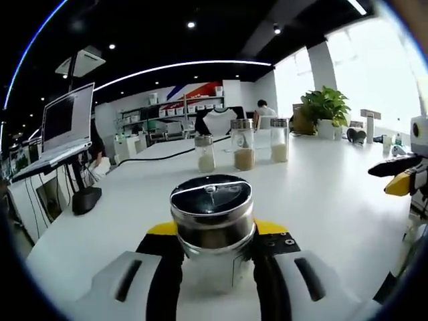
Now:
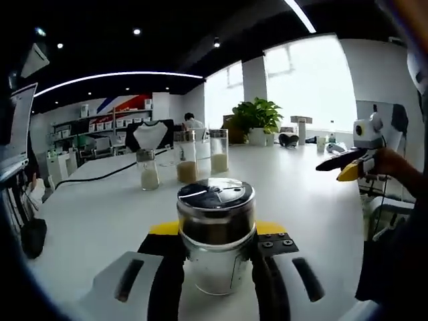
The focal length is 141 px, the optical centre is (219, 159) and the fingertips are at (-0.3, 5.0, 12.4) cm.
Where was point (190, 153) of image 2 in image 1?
[247, 141]
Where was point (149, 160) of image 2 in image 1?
[207, 146]
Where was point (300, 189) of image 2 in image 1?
[357, 192]
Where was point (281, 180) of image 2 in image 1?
[341, 179]
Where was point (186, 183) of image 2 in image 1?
[241, 170]
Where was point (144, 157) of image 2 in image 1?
[202, 142]
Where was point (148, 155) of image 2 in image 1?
[206, 140]
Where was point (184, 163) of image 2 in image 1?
[241, 150]
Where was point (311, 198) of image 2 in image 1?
[365, 205]
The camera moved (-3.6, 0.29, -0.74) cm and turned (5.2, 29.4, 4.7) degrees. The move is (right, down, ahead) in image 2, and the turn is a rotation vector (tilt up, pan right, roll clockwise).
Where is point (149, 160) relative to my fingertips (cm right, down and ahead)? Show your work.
Same point in image 1: (207, 146)
Lens distortion: too large to triangulate
Depth ≈ 27.6 cm
Right of the camera ≈ -14.9 cm
Down from the camera ≈ 0.3 cm
From the fingertips = (right, down, depth) - fingertips = (-14.9, 0.3, 27.6) - (-0.3, 5.0, 12.4) = (-14.6, -4.7, 15.2) cm
If I closed now, would that point be between the fingertips? no
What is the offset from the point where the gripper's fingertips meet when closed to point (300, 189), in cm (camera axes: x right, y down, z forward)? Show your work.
Same point in image 1: (357, 192)
Lens distortion: too large to triangulate
Depth ≈ 25.6 cm
Right of the camera ≈ 17.2 cm
Down from the camera ≈ 6.3 cm
From the fingertips = (right, down, depth) - fingertips = (17.2, 6.3, 25.6) - (-0.3, 5.0, 12.4) = (17.5, 1.3, 13.2) cm
If I closed now, would that point be between the fingertips? no
